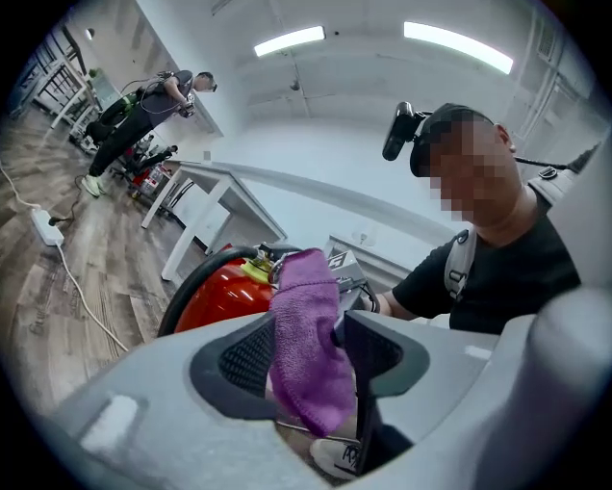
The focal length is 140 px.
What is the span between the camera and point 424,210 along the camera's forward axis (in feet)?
3.93

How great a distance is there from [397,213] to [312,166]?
47.23 inches

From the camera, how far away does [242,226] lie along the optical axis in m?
1.83

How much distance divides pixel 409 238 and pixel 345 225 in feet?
2.16

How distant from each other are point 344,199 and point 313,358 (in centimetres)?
168.1

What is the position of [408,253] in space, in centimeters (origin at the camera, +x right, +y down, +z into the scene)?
(97.3, 8.6, 121.5)

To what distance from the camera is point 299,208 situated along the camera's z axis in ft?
5.64

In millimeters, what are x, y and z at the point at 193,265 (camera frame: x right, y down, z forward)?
(-1039, 192, 1156)

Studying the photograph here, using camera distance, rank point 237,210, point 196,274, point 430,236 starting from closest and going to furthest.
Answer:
point 196,274
point 430,236
point 237,210

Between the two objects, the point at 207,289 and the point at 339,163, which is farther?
the point at 339,163

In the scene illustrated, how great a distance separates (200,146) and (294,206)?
3832 mm

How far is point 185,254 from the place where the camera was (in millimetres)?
1241

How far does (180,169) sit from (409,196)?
2337 millimetres

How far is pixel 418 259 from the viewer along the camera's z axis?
3.843ft

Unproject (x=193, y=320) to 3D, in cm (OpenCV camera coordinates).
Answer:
(-11.8, 8.0, 12.2)

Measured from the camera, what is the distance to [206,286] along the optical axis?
0.13m

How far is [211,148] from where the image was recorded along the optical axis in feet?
9.16

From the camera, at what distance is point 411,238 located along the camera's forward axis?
1.25 m

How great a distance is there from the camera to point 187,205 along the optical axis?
97.47 inches

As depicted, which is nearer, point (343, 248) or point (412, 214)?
point (343, 248)

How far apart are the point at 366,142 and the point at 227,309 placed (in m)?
2.37

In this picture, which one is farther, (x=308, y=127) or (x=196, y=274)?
(x=308, y=127)

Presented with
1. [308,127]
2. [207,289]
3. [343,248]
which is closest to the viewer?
[207,289]
